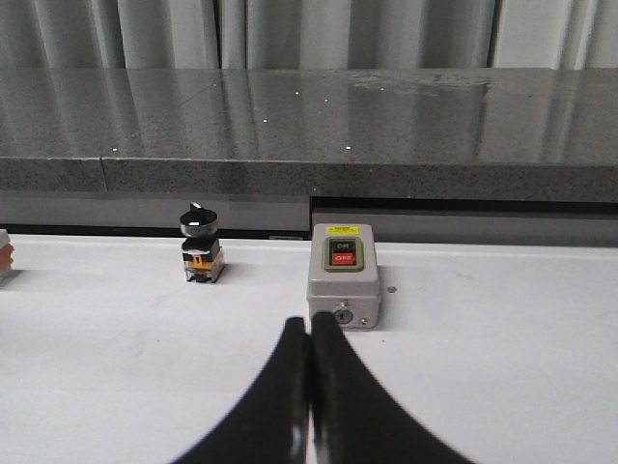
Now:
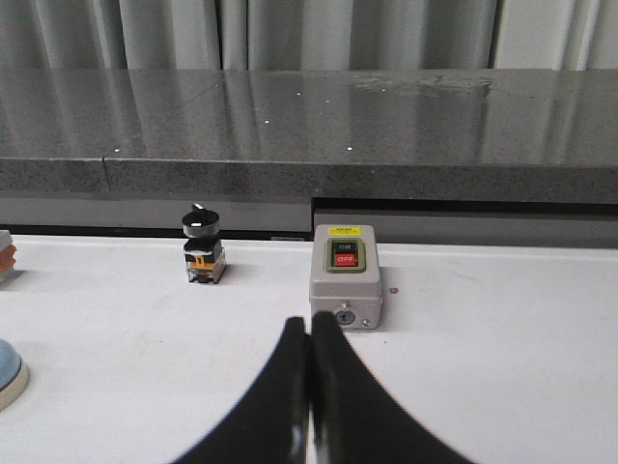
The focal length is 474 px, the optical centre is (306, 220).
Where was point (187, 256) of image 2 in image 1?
[185, 255]
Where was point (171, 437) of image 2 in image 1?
[169, 436]
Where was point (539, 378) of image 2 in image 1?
[537, 377]
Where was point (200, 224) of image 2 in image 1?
[198, 223]
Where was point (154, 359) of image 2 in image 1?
[151, 358]
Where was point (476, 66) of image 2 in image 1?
[475, 65]
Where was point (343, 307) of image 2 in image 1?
[341, 306]
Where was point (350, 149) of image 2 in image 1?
[348, 148]
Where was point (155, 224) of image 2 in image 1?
[154, 224]
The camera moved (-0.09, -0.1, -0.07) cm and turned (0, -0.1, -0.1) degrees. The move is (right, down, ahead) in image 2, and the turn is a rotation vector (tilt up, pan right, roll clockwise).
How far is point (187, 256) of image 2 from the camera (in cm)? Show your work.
In image 1: (185, 255)
Lens distortion: small
Without the rotation = (185, 255) rotated by (0, 0.1, 0.1) degrees = (186, 255)
Disparity in x = 186 - 187 = -1 px, too small to triangulate
Depth ~ 45.1 cm
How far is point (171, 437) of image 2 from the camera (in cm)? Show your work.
In image 1: (169, 436)
Lens distortion: small
Without the rotation = (169, 436) rotated by (0, 0.1, 0.1) degrees = (170, 436)
Disparity in x = 170 - 171 = -1 px, too small to triangulate
Depth ~ 30.9 cm
